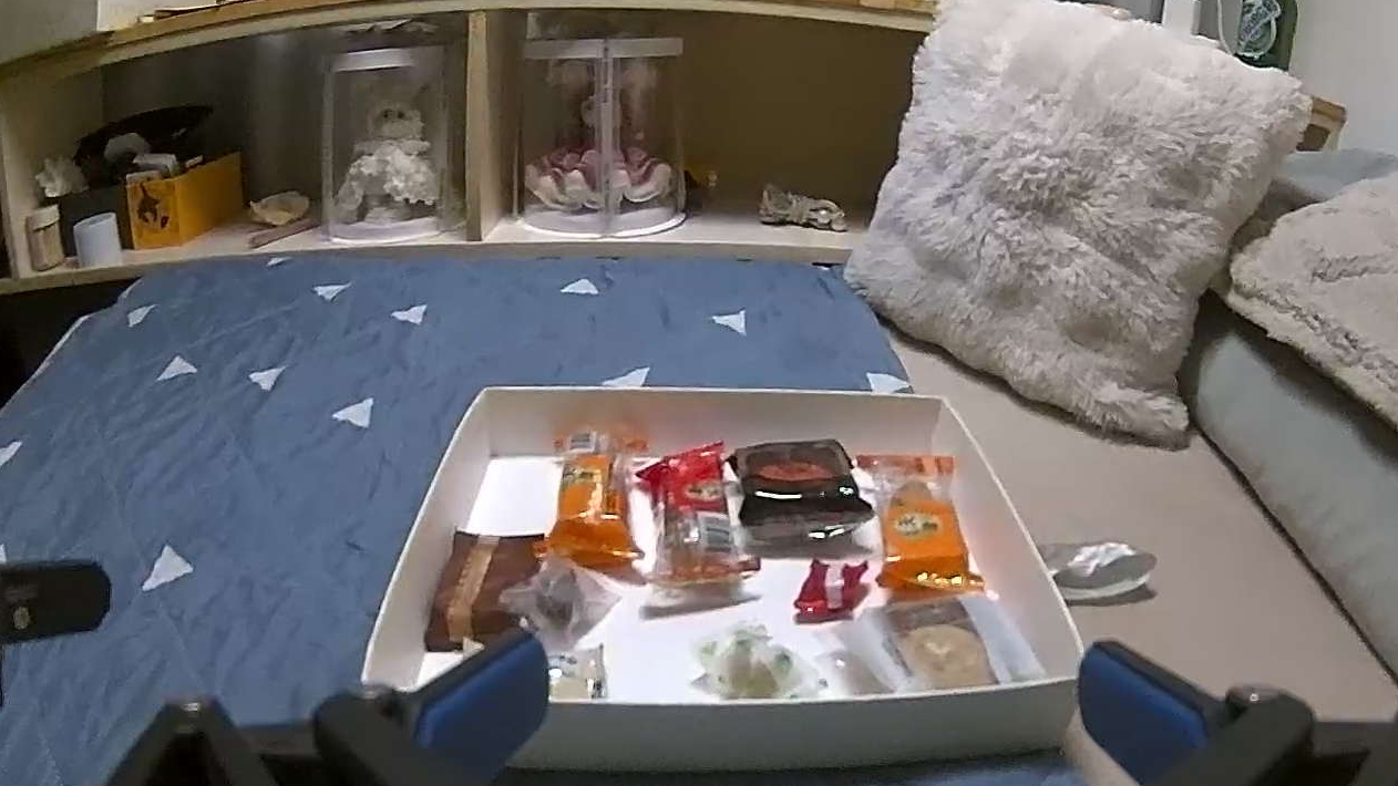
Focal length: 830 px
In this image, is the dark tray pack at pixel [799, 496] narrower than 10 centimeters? Yes.
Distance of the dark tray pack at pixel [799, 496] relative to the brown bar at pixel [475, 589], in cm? About 18.8 centimeters.
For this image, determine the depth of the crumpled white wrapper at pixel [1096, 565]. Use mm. About 510 millimeters.
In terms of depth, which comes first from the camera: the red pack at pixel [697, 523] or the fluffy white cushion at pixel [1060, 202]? The red pack.
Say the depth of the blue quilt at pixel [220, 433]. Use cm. About 49.1 centimeters.
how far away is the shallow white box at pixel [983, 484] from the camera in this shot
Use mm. About 495 millimeters.
